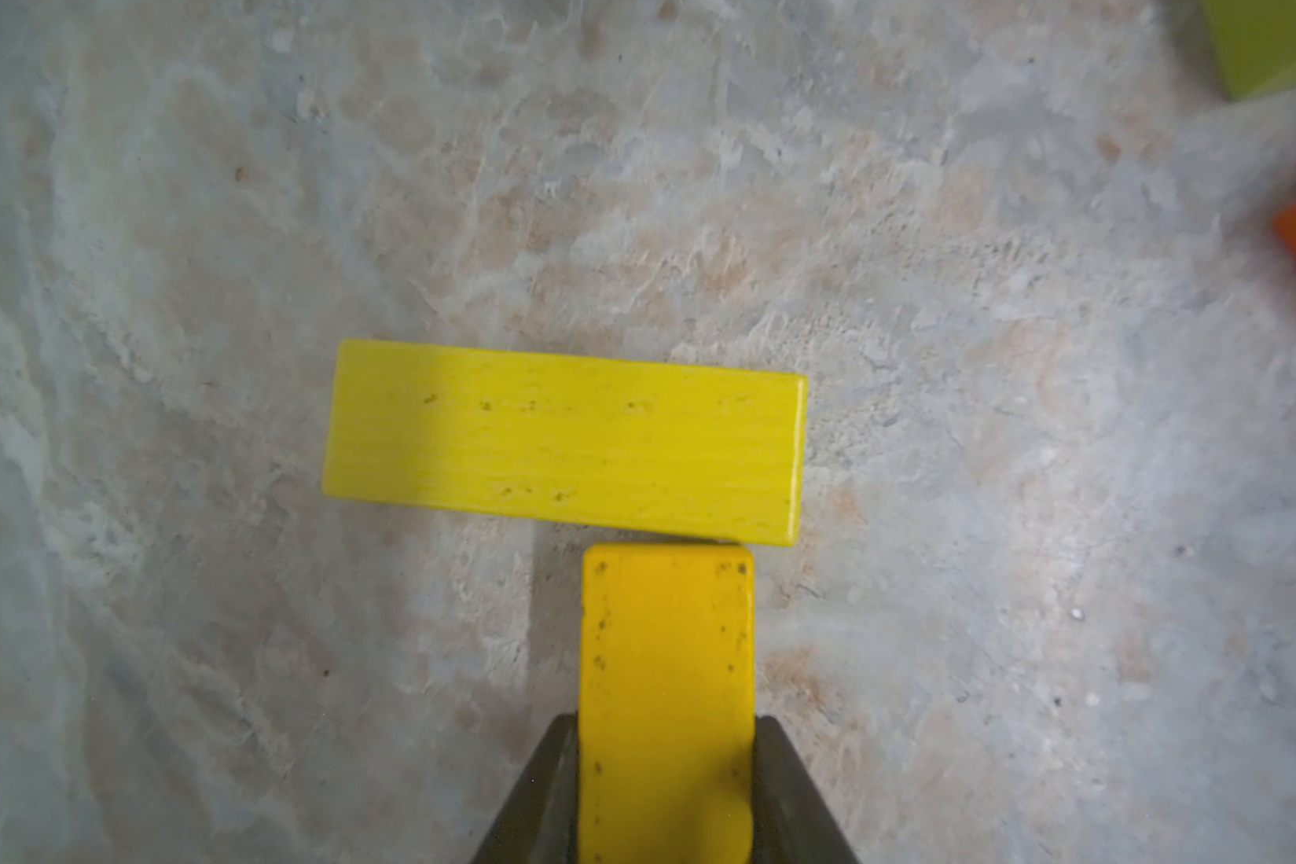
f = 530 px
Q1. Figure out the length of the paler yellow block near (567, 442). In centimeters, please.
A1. Along its longest axis, the paler yellow block near (567, 442) measures 8.3 cm.

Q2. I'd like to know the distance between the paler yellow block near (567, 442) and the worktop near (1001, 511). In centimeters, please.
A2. A string stretched from the paler yellow block near (567, 442) to the worktop near (1001, 511) would measure 8.0 cm.

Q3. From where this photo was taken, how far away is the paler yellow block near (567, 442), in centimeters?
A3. The paler yellow block near (567, 442) lies at roughly 9.1 cm from the camera.

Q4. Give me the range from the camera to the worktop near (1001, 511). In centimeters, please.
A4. The estimated depth of the worktop near (1001, 511) from the camera is 9.7 cm.

